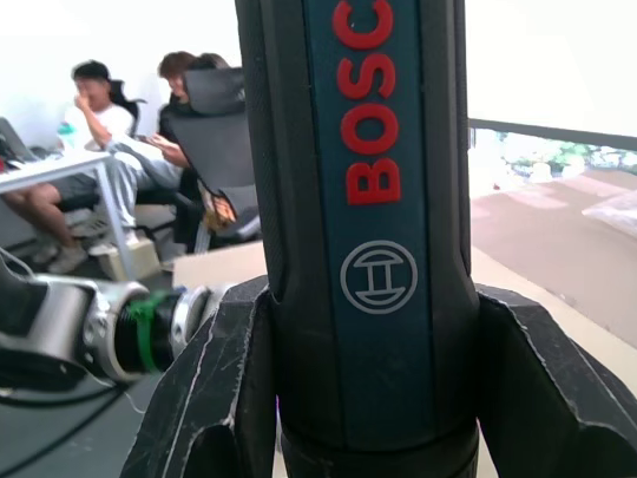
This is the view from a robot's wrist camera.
The depth of point x=329, y=25 is 62 mm.
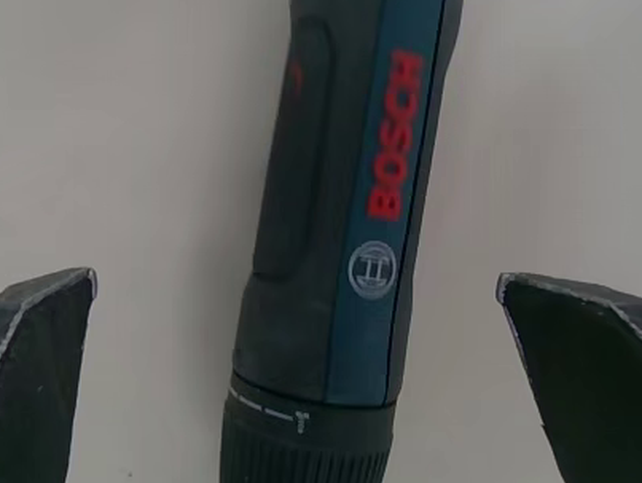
The depth of the screwdriver at pixel x=357, y=190 is 117 mm.
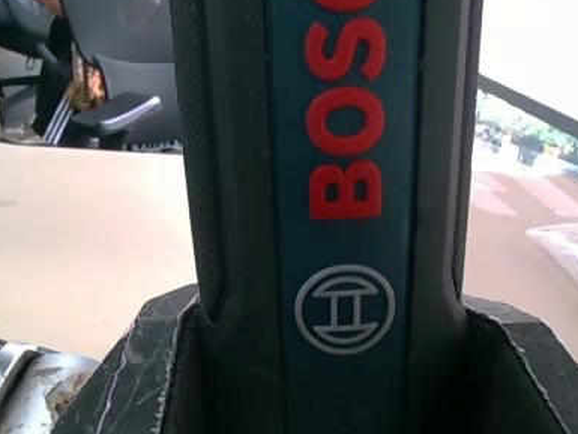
The depth of point x=524, y=260 is 601 mm.
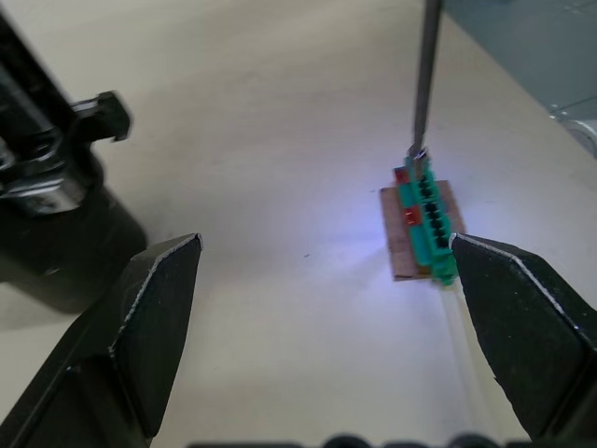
The depth of the green block at pixel x=422, y=229 is 128 mm.
